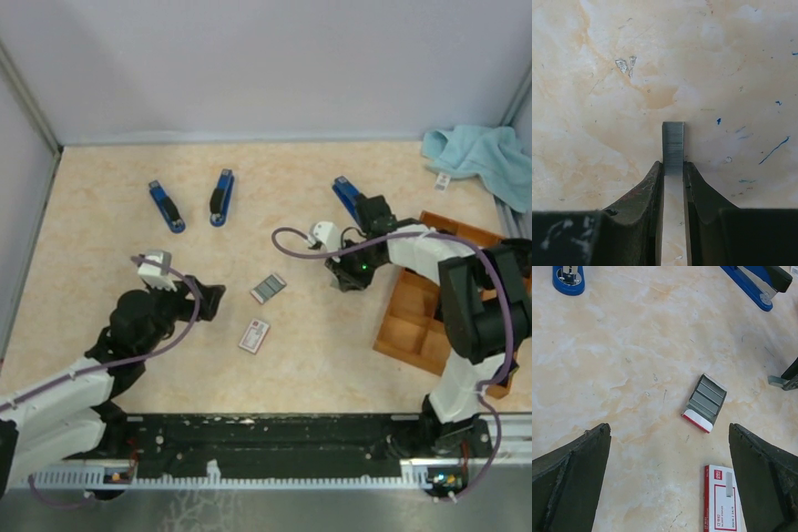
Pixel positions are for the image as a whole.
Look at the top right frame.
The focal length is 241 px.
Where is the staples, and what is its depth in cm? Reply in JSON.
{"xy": [673, 145], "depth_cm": 14.7}
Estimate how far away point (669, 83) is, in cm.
13.6
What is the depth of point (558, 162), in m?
0.15
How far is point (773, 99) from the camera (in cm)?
13.7
